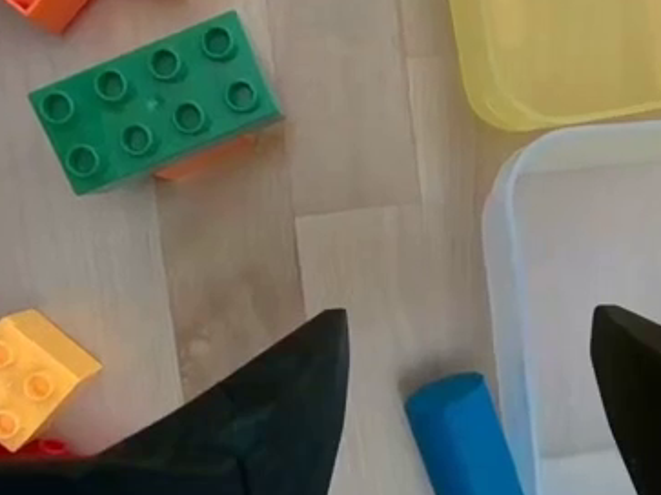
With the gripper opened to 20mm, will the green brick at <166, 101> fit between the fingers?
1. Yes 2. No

2

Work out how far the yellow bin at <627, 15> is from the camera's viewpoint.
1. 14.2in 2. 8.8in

2

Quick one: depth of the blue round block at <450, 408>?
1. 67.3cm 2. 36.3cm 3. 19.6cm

3

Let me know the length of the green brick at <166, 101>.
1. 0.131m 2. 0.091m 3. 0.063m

3

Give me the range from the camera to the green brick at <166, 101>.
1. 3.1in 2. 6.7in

2

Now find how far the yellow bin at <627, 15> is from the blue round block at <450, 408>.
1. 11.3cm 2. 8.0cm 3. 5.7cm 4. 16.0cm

4

